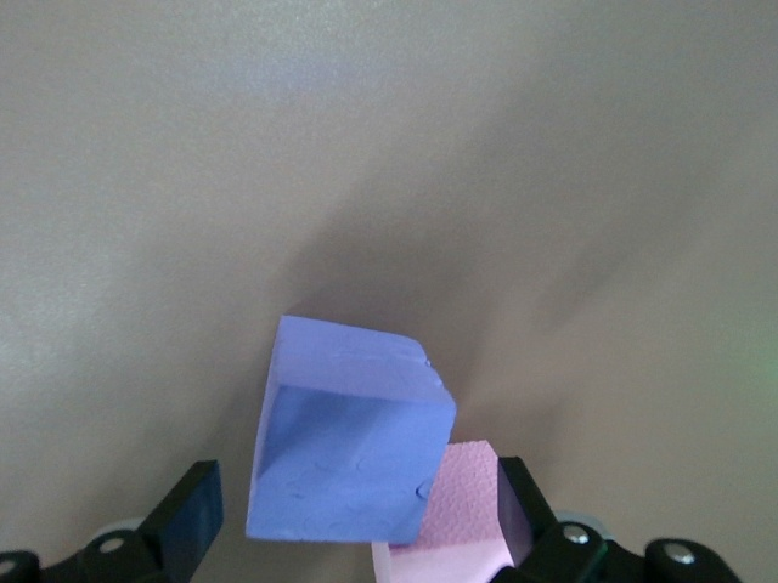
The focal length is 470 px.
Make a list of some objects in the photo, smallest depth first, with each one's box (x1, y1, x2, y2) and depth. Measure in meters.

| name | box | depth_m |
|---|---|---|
| blue foam block | [246, 316, 456, 544] | 0.144 |
| pink foam block | [372, 441, 512, 583] | 0.171 |

